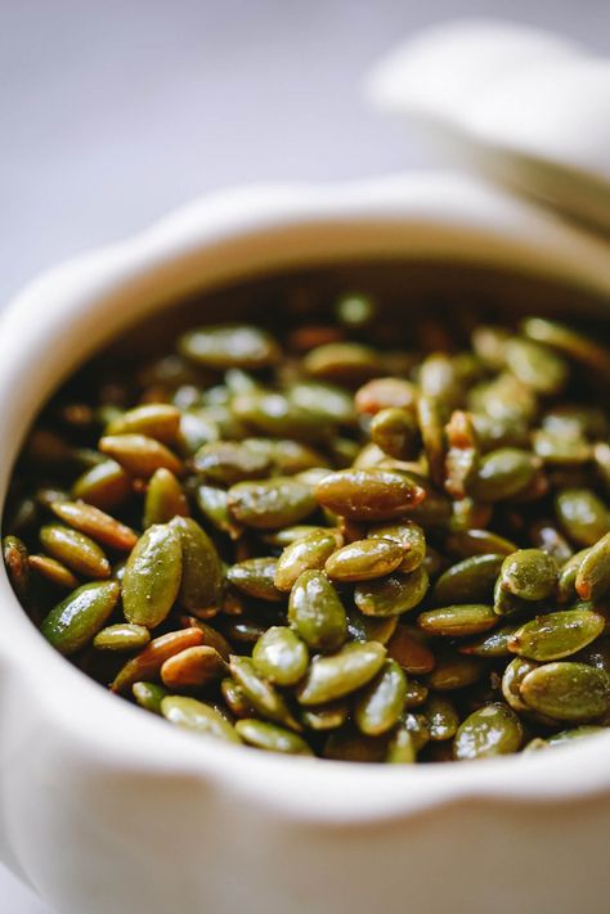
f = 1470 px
Operator: Measure the green pumpkin seed at <368, 494> to the point at <328, 274>, straight line. [metres]
Robot: 0.048 metres.
Operator: Distance of the green pumpkin seed at <368, 494> from the lens in metres?
Robot: 0.169 metres.
Operator: Looking at this photo, what's the depth of the point at <255, 217> in metres?
Robot: 0.197 metres.
